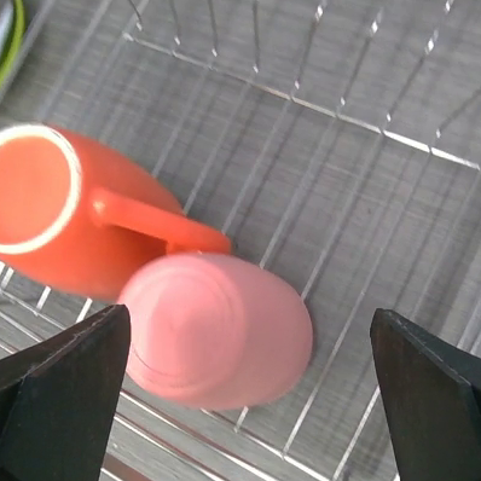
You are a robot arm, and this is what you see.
Operator: If the next step is grabbing the mug seen at (54, 203), which way, right or left in the camera image, should the gripper head?
Robot: left
Operator: When adding a border on one side to centre the mug seen at (54, 203), which side gets the border, left or right?
Robot: left
